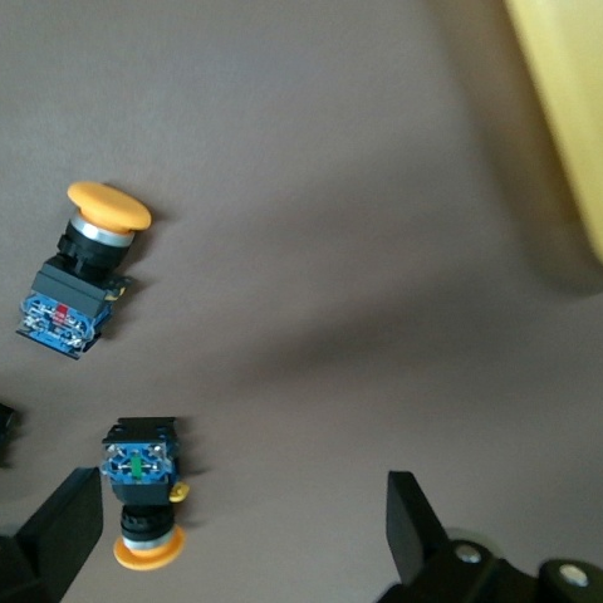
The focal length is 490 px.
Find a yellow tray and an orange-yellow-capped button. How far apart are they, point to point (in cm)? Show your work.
Yellow tray: at (602, 57), depth ≈ 22.9 cm
Orange-yellow-capped button: at (108, 207), depth ≈ 21.3 cm
Difference in the image plane ≈ 24.1 cm
Depth difference = 22.9 − 21.3 = 1.6 cm
Distance = √(difference in the image plane² + depth difference²) = √(24.1² + 1.6²) = 24.2 cm
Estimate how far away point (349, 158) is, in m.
0.241
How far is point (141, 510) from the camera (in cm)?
26.1
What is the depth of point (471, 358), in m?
0.269
